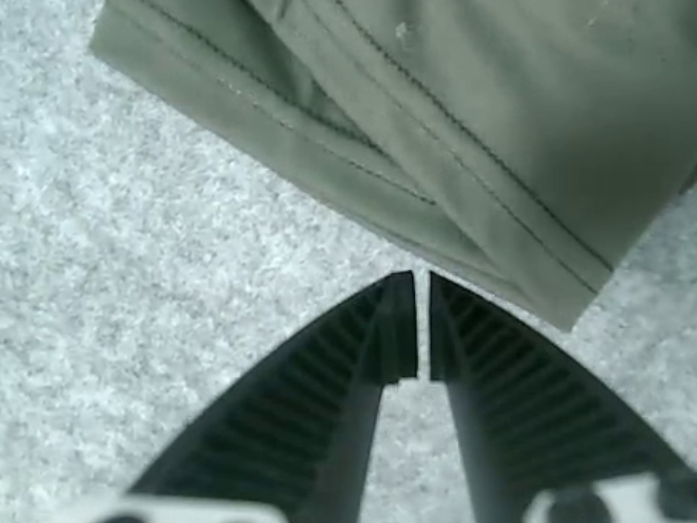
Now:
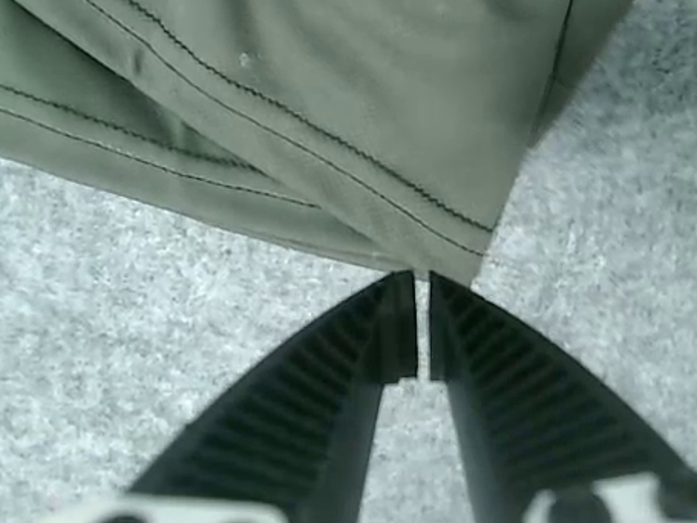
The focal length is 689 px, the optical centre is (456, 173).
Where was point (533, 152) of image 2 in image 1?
[678, 198]
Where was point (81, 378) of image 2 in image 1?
[119, 326]
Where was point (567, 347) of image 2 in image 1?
[655, 414]
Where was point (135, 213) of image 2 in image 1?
[229, 164]
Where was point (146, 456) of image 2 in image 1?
[163, 428]
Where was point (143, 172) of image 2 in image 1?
[258, 122]
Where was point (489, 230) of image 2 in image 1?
[610, 269]
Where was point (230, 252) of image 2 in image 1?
[318, 228]
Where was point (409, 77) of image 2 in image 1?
[570, 88]
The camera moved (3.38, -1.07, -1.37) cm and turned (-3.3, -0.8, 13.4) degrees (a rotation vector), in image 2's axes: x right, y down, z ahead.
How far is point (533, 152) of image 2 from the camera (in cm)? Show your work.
Match in image 1: (678, 198)
Lens distortion: small
Without the rotation = (678, 198) rotated by (3.3, 0.8, -13.4) degrees = (684, 105)
Disparity in x = 684 − 533 = 151 px
Pixels from centre = 684 − 456 = 228 px
Depth = (focal length × move right − pixels from centre × move ahead) / disparity = (689 × 3.38 − 228 × (-1.37)) / 151 = (2328.82 − (-312.36)) / 151 = 2641.18 / 151 = 17.5 cm
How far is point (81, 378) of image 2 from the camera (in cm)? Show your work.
Match in image 1: (119, 326)
Lens distortion: small
Without the rotation = (119, 326) rotated by (3.3, 0.8, -13.4) degrees = (174, 355)
Disparity in x = 174 − 81 = 93 px
Pixels from centre = 174 − 456 = -282 px
Depth = (focal length × move right − pixels from centre × move ahead) / disparity = (689 × 3.38 − (-282) × (-1.37)) / 93 = (2328.82 − 386.34) / 93 = 1942.48 / 93 = 20.9 cm
